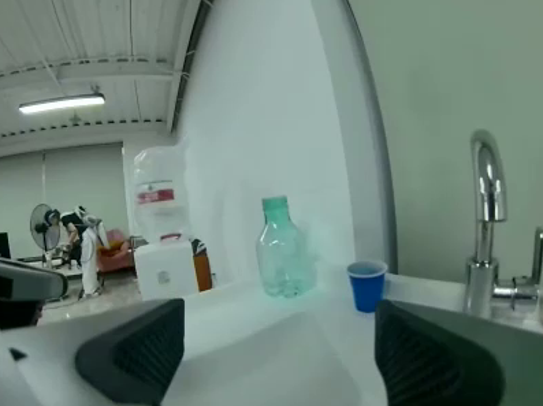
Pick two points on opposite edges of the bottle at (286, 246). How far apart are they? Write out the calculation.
True size ≈ 11.8 cm
Edge pixels: (257, 251), (306, 243)
Apparent size = √((306 − 257)² + (251 − 243)²) = 50 px
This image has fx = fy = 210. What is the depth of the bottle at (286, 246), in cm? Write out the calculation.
Distance = focal length × true size / apparent size = 210 × 11.8 / 50 = 49.6 cm
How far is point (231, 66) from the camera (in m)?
1.000
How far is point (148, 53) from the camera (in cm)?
195.1
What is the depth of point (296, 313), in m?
0.382
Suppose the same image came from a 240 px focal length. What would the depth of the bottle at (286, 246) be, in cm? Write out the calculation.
Distance = focal length × true size / apparent size = 240 × 11.8 / 50 = 56.6 cm
